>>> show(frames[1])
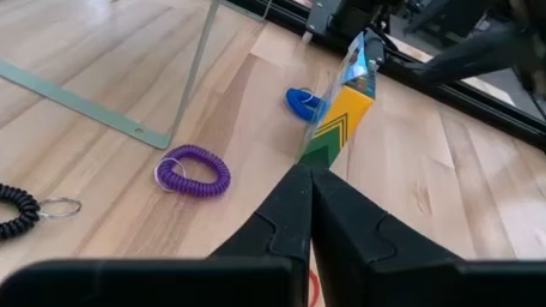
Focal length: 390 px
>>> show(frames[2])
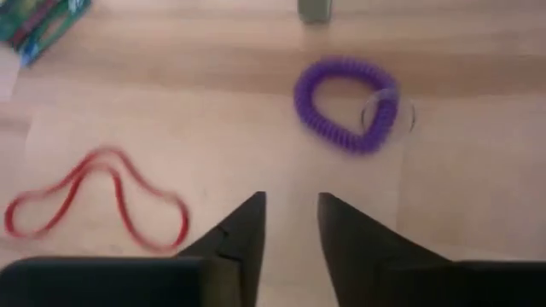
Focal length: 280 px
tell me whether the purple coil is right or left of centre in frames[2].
right

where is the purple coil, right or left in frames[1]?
left

